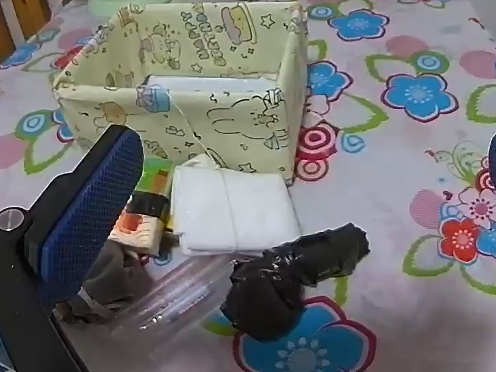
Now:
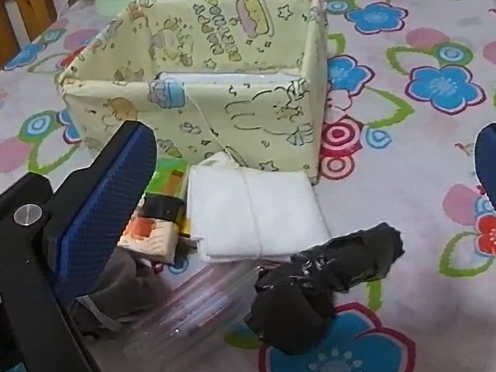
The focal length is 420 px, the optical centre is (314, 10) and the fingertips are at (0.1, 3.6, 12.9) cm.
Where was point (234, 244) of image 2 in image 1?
[213, 239]
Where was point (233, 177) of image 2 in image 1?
[213, 177]
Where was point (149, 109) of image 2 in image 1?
[137, 112]
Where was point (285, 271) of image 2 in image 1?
[257, 265]
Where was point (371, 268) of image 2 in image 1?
[336, 265]
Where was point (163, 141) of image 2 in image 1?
[150, 142]
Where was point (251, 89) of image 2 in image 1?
[231, 97]
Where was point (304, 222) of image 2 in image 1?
[278, 221]
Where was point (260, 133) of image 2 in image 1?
[239, 137]
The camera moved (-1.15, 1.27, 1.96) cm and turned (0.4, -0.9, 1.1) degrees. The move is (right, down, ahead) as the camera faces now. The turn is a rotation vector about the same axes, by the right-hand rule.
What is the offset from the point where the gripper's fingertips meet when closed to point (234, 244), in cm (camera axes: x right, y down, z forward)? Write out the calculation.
Match in image 1: (213, 239)
Lens distortion: too large to triangulate
Estimated depth ≈ 21.0 cm
Right of the camera ≈ -4.6 cm
Down from the camera ≈ 13.4 cm
Offset = (right, down, depth) - fingertips = (-4.6, 13.4, 21.0) - (0.1, 3.6, 12.9) = (-4.7, 9.8, 8.1) cm
Between the fingers? no
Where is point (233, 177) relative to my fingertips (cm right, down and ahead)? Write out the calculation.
Match in image 1: (213, 177)
Lens distortion: too large to triangulate
Estimated depth ≈ 24.4 cm
Right of the camera ≈ -5.1 cm
Down from the camera ≈ 10.4 cm
Offset = (right, down, depth) - fingertips = (-5.1, 10.4, 24.4) - (0.1, 3.6, 12.9) = (-5.2, 6.8, 11.5) cm
Between the fingers? no
